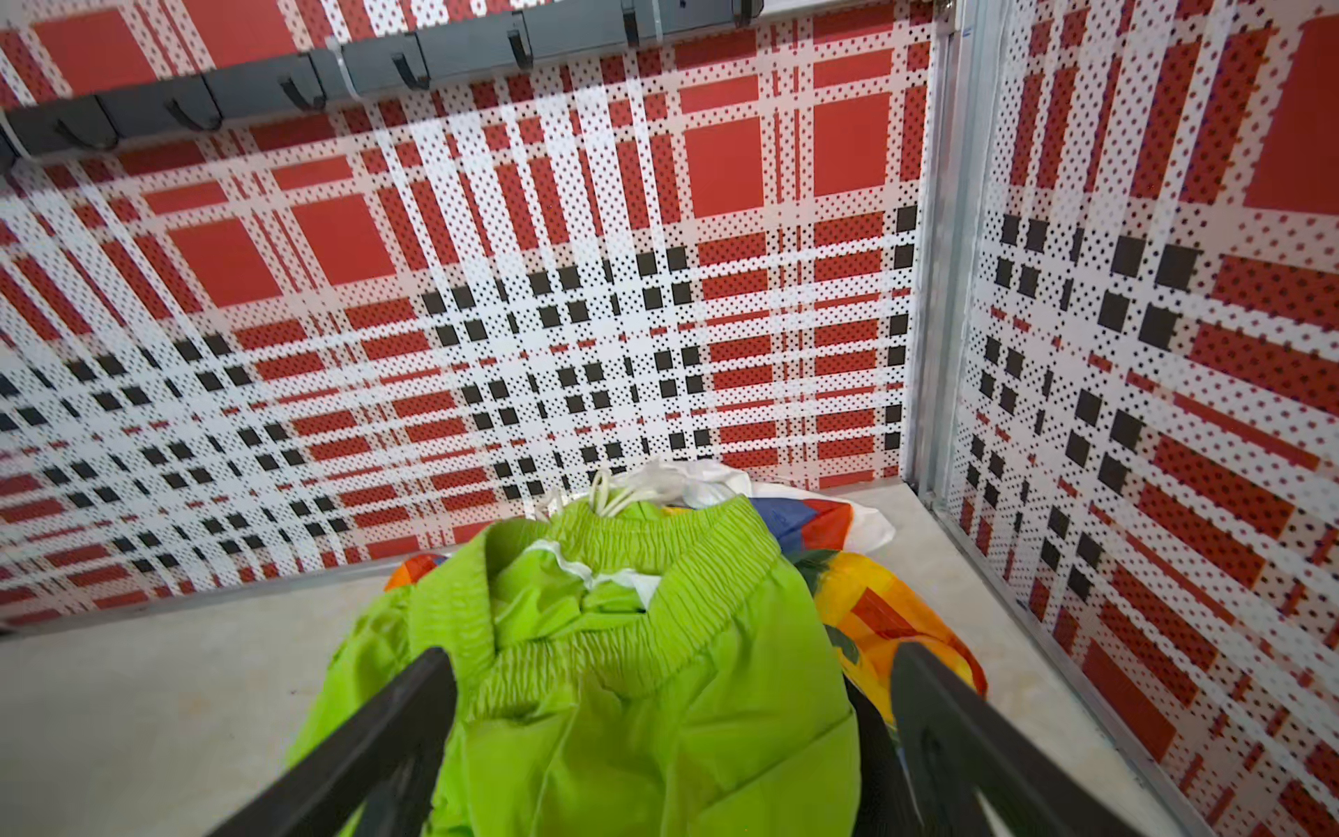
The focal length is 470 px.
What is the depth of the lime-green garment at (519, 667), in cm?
26.8
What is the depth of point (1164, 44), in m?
0.254
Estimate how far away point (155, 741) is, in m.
0.414
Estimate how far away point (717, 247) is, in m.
0.462
